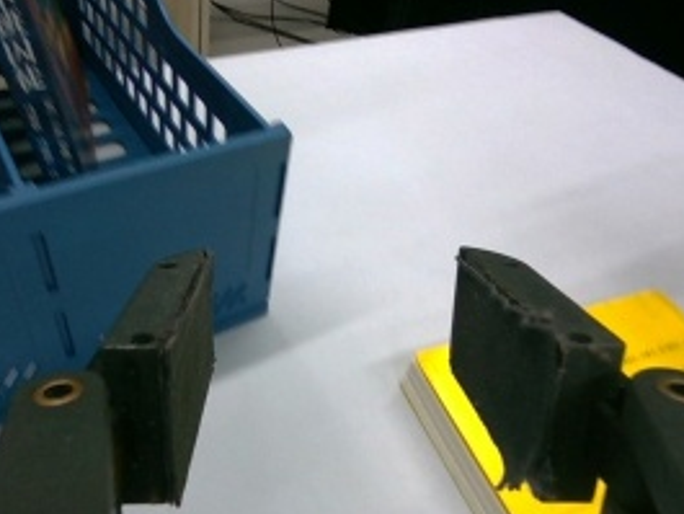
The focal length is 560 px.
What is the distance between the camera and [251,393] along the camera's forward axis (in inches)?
8.65

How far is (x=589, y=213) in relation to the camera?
352mm

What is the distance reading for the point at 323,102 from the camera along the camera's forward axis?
0.39 metres

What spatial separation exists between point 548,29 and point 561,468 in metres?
0.57

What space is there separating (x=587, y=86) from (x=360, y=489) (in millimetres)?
408

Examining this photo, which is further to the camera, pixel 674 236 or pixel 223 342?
pixel 674 236

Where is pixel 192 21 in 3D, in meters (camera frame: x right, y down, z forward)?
(-0.442, -0.691, 1.594)

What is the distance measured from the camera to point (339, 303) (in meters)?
0.26

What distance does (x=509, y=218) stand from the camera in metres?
0.33

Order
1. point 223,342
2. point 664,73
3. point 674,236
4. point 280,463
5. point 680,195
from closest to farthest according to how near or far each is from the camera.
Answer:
point 280,463 < point 223,342 < point 674,236 < point 680,195 < point 664,73

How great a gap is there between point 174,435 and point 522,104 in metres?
0.43

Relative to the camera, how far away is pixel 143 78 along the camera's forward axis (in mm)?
280

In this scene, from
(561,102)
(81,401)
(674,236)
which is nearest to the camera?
(81,401)

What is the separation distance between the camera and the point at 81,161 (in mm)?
218

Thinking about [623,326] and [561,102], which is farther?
[561,102]

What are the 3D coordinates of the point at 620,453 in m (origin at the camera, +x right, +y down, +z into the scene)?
(0.033, 0.024, 0.071)

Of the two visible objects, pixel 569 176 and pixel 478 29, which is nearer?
pixel 569 176

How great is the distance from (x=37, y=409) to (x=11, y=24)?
6.50 inches

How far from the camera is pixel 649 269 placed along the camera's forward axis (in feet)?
1.06

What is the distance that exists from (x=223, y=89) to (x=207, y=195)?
0.171 feet

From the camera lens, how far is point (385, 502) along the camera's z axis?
201 mm

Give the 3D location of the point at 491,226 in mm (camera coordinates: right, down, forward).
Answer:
(83, -18, 325)
